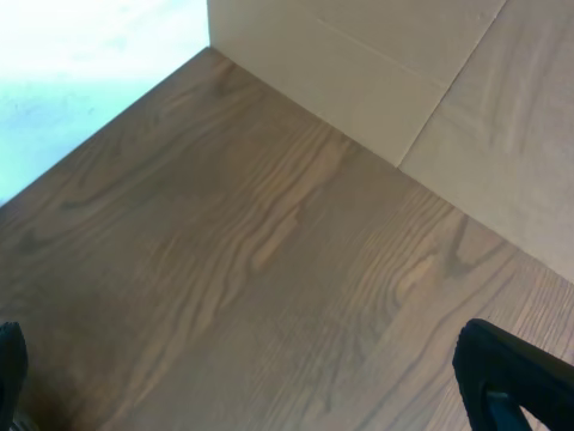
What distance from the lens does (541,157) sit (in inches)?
18.21

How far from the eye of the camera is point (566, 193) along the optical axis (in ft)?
1.57

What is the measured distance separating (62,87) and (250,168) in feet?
0.96

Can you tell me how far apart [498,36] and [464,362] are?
0.40 m

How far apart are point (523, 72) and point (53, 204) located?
618 millimetres

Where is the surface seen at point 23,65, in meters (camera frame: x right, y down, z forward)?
(-0.324, -0.185, 0.440)

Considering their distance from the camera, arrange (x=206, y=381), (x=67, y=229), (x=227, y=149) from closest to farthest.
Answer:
(x=206, y=381), (x=67, y=229), (x=227, y=149)

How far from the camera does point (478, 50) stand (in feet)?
1.37

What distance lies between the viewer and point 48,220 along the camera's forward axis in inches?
21.26

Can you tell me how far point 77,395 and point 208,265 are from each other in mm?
229

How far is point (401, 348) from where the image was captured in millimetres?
520

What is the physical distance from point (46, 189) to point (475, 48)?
59.7 cm

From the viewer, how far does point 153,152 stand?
0.61 meters

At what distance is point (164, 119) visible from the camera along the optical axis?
25.19 inches

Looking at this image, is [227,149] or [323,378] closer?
[323,378]

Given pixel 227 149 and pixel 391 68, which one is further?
pixel 227 149

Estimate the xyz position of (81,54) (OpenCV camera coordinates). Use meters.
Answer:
(-0.281, -0.221, 0.500)

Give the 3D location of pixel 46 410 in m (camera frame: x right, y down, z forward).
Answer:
(-0.292, 0.236, 0.438)

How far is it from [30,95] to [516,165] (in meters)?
0.62

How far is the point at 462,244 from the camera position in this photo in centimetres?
59.3

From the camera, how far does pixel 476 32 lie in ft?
1.33

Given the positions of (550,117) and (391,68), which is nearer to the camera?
(550,117)

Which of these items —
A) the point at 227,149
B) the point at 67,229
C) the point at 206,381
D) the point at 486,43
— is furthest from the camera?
the point at 227,149
